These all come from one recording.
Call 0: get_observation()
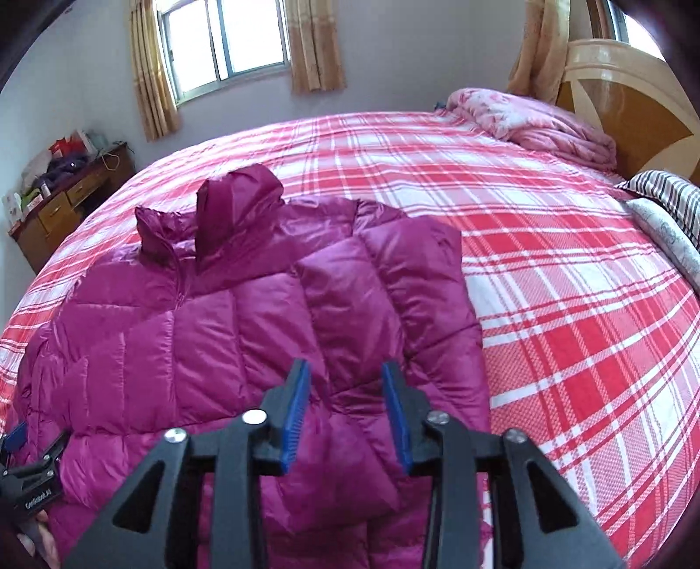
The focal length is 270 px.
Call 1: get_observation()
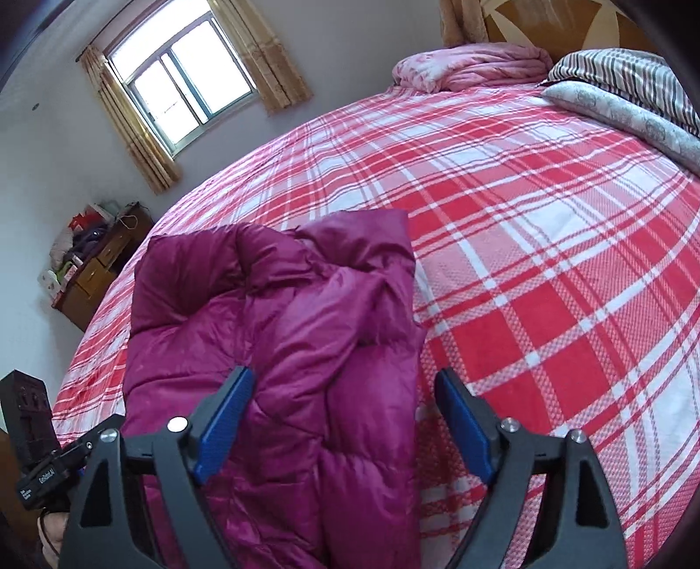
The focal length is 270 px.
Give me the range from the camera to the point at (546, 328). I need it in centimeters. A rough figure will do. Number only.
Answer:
12
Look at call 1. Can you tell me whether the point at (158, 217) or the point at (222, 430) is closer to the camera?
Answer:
point at (222, 430)
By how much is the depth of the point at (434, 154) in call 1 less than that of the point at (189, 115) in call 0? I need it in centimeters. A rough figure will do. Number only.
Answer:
118
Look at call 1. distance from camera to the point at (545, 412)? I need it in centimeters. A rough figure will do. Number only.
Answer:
9
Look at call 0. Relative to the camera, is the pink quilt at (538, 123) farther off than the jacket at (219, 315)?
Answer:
yes
